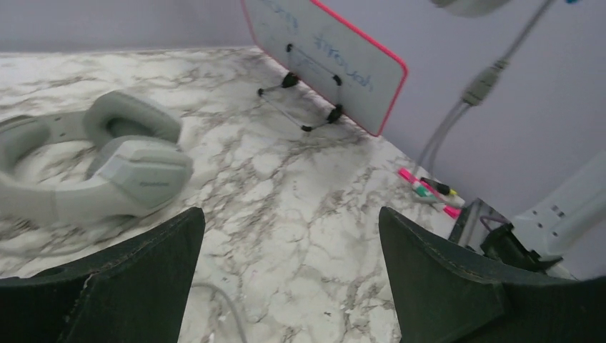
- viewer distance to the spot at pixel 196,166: 48.1 cm
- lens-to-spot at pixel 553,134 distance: 64.6 cm
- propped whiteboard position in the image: 324,58
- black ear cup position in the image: not in the image
